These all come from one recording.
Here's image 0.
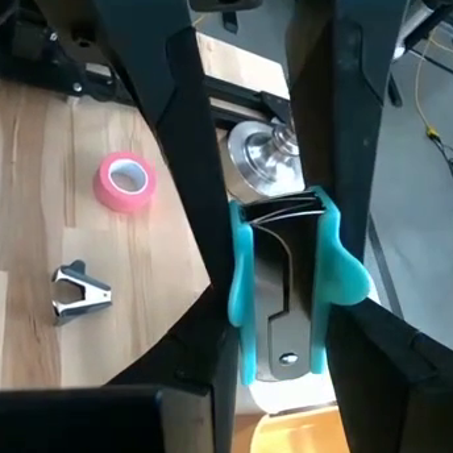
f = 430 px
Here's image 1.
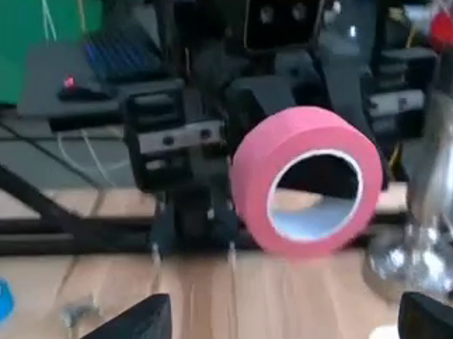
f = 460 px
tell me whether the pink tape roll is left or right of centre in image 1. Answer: right
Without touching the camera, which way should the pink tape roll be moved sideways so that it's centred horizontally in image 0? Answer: right
